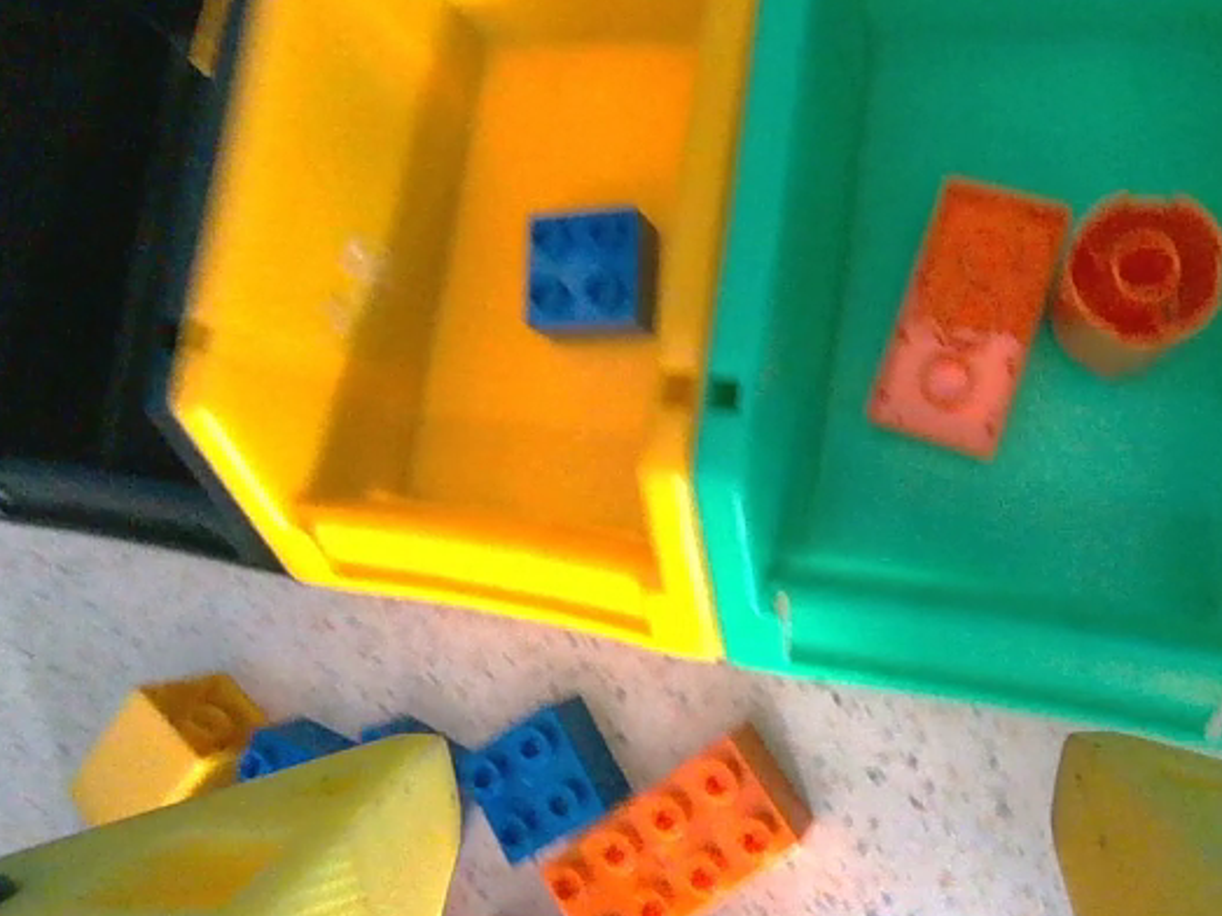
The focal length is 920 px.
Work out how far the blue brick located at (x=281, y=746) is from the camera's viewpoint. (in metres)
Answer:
~0.257 m
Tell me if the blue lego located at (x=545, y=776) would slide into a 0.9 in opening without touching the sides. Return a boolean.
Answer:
false
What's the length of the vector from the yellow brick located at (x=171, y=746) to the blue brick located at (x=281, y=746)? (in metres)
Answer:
~0.028 m
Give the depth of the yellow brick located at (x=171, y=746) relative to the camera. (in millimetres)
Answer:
~251 mm
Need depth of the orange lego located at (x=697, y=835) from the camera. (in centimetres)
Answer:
~22.4 cm
